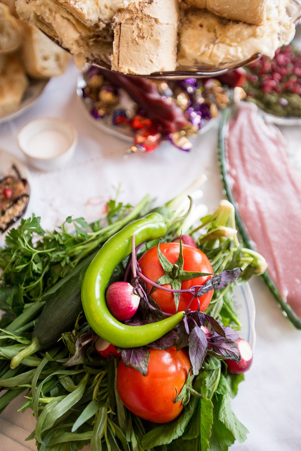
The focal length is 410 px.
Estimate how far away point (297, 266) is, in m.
0.488
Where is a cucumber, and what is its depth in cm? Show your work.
Position in the image: (56, 313)
Opposite edges: (15, 367), (95, 252)
Size in the image = √((95 − 15)² + (367 − 252)²) = 140 px
Physical size ≈ 13.6 cm
Distance = focal length × physical size / size in the image = 410 × 13.6 / 140 = 39.8 cm
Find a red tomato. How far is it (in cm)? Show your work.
Position in the image: (189, 265)
Opposite edges: (151, 248), (206, 308)
Size in the image = √((206 − 151)² + (308 − 248)²) = 81 px
Physical size ≈ 7.8 cm
Distance = focal length × physical size / size in the image = 410 × 7.8 / 81 = 39.5 cm
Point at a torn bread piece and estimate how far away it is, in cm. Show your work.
Position in the image: (230, 38)
Opposite edges: (178, 45), (294, 29)
Size in the image = √((294 − 178)² + (45 − 29)²) = 117 px
Physical size ≈ 11.4 cm
Distance = focal length × physical size / size in the image = 410 × 11.4 / 117 = 39.9 cm
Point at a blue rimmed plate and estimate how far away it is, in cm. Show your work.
Position in the image: (245, 312)
Opposite edges: (241, 285), (253, 350)
Size in the image = √((253 − 241)² + (350 − 285)²) = 66 px
Physical size ≈ 7.3 cm
Distance = focal length × physical size / size in the image = 410 × 7.3 / 66 = 45.3 cm
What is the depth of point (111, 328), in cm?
35.9
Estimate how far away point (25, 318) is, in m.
0.410
